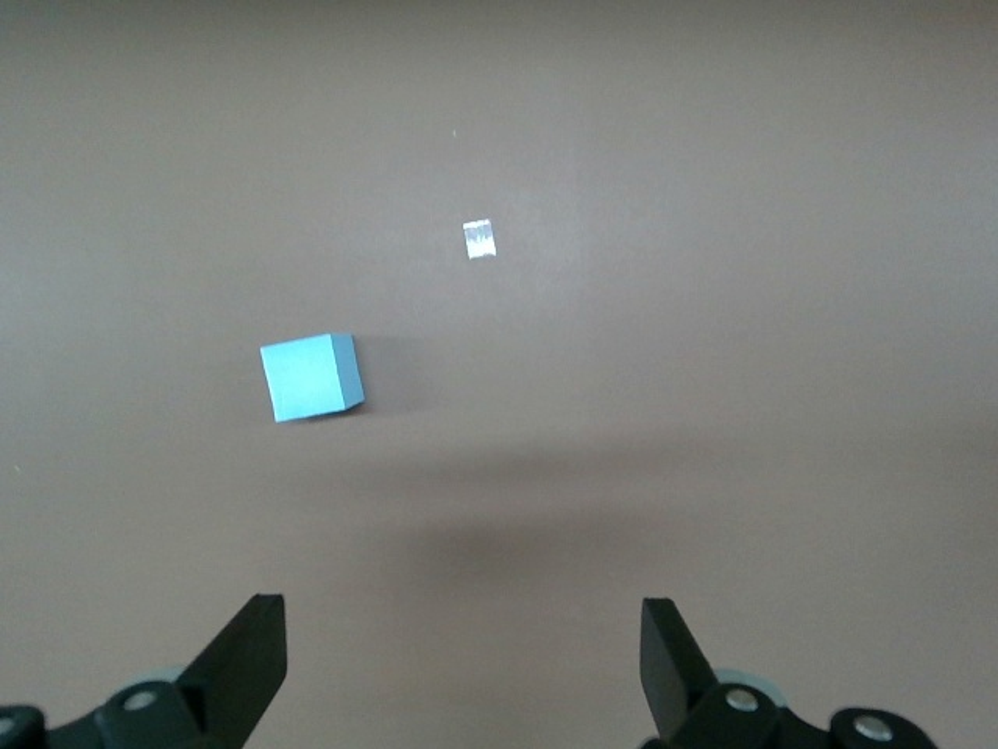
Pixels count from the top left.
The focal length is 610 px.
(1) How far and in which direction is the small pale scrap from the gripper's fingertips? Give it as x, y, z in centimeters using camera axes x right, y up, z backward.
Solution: (-1.0, 18.9, -36.9)
